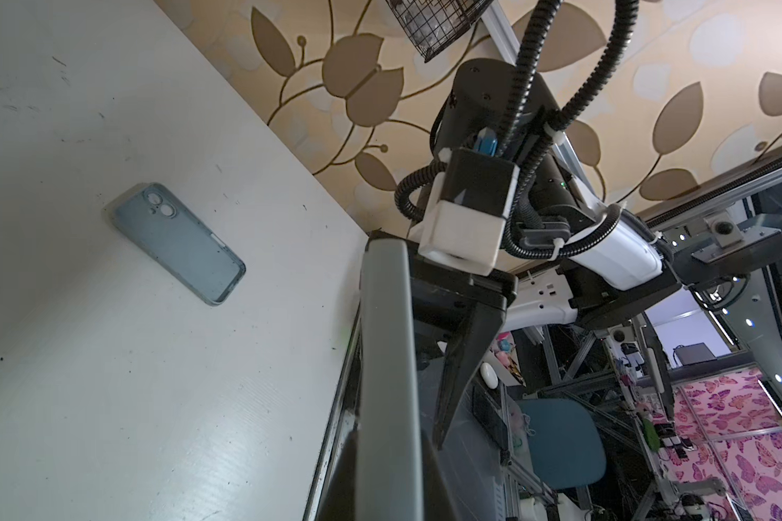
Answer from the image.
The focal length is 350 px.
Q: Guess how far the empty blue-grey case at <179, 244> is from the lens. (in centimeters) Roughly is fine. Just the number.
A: 42
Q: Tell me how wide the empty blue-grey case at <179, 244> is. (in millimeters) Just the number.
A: 75
